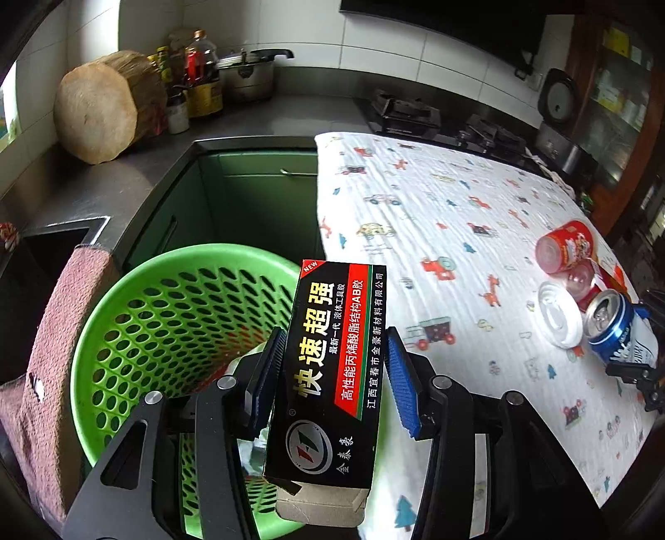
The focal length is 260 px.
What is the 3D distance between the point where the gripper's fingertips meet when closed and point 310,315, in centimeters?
2.5

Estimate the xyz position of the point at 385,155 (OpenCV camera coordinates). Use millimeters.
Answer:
(96, -216, 451)

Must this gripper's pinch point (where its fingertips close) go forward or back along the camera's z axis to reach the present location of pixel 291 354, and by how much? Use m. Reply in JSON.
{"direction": "back", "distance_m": 0.028}

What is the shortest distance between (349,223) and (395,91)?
895 mm

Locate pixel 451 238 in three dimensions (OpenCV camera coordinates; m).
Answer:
(0.150, -0.039, 0.306)

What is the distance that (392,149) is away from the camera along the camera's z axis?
47.6 cm

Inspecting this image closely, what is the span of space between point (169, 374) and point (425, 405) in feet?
1.115

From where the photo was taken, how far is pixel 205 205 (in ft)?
1.974

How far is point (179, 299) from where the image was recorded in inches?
9.91

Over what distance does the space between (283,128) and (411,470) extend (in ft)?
2.158

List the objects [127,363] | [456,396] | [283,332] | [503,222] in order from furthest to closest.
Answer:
[503,222] → [127,363] → [283,332] → [456,396]

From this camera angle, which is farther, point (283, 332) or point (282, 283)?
point (282, 283)

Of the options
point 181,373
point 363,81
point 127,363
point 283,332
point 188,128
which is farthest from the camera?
point 363,81

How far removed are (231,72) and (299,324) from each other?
2.761 feet

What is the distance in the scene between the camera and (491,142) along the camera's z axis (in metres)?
0.659

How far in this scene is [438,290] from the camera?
0.248 meters

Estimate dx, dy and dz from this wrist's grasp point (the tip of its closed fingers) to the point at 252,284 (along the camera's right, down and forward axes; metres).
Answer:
(-0.086, -0.018, 0.127)

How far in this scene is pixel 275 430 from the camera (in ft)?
0.271

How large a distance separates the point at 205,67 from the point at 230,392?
787mm

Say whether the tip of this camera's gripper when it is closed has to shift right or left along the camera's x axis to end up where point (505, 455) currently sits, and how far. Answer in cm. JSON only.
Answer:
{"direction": "right", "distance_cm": 4.8}

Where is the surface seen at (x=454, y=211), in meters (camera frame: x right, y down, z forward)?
(0.179, -0.086, 0.350)

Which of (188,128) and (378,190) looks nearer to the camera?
(378,190)

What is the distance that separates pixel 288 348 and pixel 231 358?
312 millimetres

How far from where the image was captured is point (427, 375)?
82mm

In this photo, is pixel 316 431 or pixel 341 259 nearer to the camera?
pixel 316 431

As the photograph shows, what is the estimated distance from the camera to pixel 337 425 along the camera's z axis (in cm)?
8.4

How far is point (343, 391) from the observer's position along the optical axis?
9.3 cm
